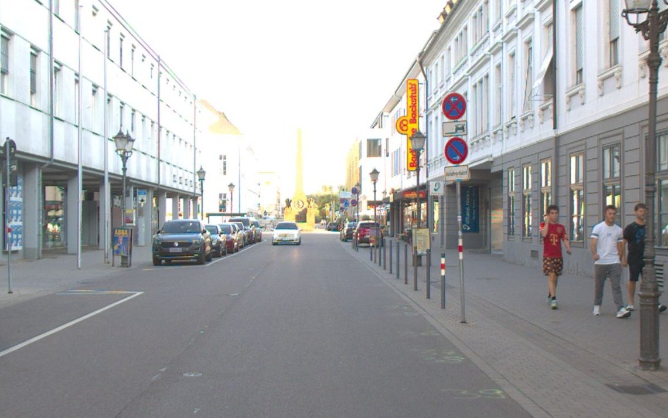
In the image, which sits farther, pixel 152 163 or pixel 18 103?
pixel 152 163

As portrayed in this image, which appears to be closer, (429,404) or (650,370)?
(429,404)

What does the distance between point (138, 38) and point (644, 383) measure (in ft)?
159

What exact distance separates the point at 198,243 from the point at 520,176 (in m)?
11.4

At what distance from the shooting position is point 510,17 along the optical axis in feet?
113

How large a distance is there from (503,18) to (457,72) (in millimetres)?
10895

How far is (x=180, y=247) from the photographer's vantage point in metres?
33.0

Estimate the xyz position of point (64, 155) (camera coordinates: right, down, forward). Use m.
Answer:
(-10.85, -2.06, 38.34)

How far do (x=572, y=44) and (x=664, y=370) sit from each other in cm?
1775

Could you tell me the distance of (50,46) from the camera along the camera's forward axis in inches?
1427

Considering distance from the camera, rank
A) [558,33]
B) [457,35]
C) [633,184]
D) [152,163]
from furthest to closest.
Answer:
[152,163]
[457,35]
[558,33]
[633,184]

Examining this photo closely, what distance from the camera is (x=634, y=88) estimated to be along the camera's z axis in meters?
21.1

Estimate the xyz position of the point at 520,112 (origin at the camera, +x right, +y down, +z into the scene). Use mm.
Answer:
(6453, -3181, 32685)

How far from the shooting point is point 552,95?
2933 cm

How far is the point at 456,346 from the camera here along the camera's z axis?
11869 millimetres

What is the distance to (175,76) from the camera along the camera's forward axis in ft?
227

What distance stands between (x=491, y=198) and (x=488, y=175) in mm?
5503

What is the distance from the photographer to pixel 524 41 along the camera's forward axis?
106 feet

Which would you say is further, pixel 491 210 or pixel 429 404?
pixel 491 210

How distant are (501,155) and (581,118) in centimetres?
1049

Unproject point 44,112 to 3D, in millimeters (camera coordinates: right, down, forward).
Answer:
(-10774, -3430, 35375)

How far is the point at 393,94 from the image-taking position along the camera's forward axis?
7636 centimetres

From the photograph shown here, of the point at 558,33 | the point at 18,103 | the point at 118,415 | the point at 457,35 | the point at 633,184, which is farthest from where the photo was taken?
the point at 457,35
